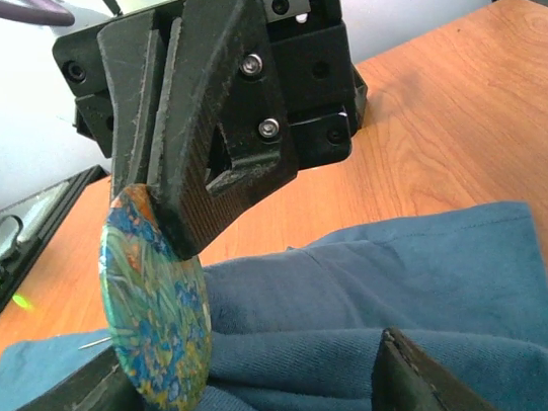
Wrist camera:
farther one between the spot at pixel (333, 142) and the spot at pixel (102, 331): The spot at pixel (102, 331).
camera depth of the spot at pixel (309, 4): 131 millimetres.
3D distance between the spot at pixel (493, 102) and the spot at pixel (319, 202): 177 millimetres.
